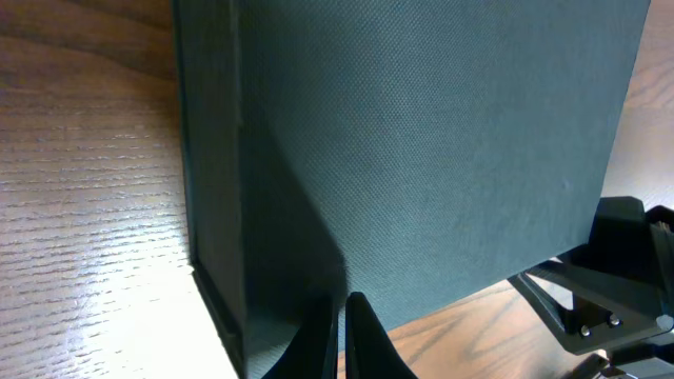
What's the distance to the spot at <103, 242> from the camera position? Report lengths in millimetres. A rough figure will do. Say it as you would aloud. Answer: One hundred thirty-three millimetres
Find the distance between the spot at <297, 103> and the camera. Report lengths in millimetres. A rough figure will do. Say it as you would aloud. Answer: Eighty-two millimetres
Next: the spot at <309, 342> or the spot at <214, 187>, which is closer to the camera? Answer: The spot at <309, 342>
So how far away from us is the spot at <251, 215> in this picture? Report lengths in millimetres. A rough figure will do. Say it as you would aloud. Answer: Eighty-three millimetres
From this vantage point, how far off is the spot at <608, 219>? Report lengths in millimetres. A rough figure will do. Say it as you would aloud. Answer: Two hundred fourteen millimetres
